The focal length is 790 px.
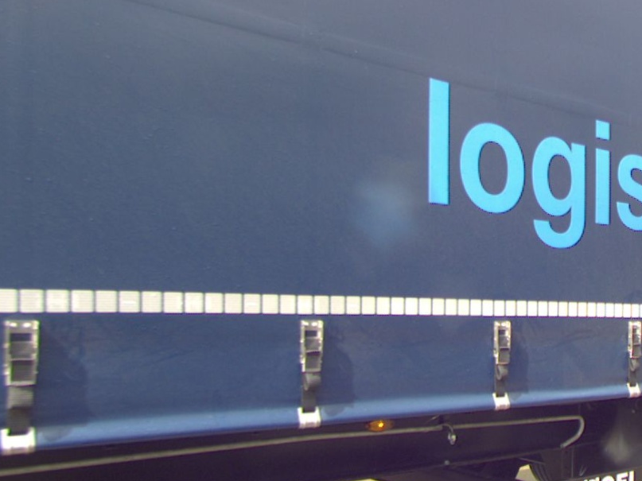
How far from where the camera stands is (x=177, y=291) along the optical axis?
81.2 inches

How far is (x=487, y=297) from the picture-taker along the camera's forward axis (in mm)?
2543

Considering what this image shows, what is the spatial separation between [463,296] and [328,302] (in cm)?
48

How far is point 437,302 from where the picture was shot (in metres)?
2.43

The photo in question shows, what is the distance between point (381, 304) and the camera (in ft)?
7.76

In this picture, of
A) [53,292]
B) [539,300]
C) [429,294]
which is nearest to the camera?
[53,292]

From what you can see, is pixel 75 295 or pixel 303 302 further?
pixel 303 302

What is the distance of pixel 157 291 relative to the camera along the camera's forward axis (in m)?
2.03

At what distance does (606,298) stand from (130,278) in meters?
1.70

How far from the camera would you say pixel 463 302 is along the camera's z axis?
8.18 ft

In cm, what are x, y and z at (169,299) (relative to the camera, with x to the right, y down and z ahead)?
(-36, 14, 202)

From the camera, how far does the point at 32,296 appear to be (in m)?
1.90

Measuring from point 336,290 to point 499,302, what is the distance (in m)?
0.61

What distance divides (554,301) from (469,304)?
360 mm

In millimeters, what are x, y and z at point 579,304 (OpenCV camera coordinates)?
(932, 225, 2742)

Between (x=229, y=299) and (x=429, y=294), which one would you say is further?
(x=429, y=294)

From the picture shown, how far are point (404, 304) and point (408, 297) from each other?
2 cm

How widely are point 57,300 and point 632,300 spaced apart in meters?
2.02

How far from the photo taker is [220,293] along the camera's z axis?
2.12 meters

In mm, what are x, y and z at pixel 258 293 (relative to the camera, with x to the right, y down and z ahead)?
(-158, 141, 2159)

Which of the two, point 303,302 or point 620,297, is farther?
point 620,297

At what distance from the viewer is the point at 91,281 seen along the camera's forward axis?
6.37 ft

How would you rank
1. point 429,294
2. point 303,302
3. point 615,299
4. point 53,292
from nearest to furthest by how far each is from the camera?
point 53,292, point 303,302, point 429,294, point 615,299
